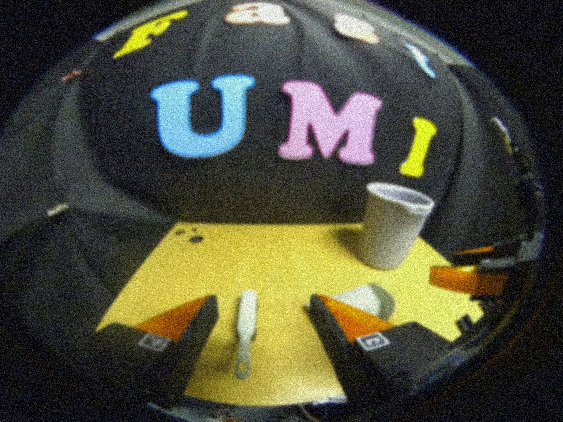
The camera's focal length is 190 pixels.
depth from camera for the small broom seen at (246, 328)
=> Roughly 0.293 m.
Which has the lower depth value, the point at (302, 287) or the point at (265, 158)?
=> The point at (302, 287).
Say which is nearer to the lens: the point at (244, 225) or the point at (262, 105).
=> The point at (262, 105).
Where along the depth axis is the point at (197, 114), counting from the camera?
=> Roughly 0.465 m.
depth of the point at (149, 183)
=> Roughly 0.587 m.
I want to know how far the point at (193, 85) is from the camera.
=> Roughly 0.397 m.
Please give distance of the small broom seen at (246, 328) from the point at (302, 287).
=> Roughly 0.223 m.
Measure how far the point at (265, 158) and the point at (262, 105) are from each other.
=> Roughly 0.205 m.
